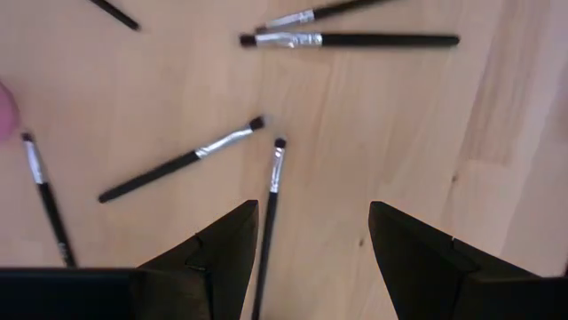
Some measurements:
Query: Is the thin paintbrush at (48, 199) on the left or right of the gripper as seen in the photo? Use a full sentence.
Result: To grasp the thin paintbrush at (48, 199), the jaws have to slide left.
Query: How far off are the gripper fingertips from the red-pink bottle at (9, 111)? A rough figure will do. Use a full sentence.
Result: Measured from the fingertips, the red-pink bottle at (9, 111) is 9in away.
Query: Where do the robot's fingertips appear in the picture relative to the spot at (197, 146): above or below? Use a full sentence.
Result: The robot's fingertips appear below the spot at (197, 146) in the picture.
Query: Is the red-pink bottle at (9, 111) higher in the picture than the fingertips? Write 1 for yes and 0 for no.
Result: 1.
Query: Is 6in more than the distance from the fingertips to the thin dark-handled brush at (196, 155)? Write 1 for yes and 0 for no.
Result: 1
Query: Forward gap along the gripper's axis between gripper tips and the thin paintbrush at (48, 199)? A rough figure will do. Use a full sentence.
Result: Counting only the direction the gripper points, the thin paintbrush at (48, 199) is ahead of the jaw tips by 3in.
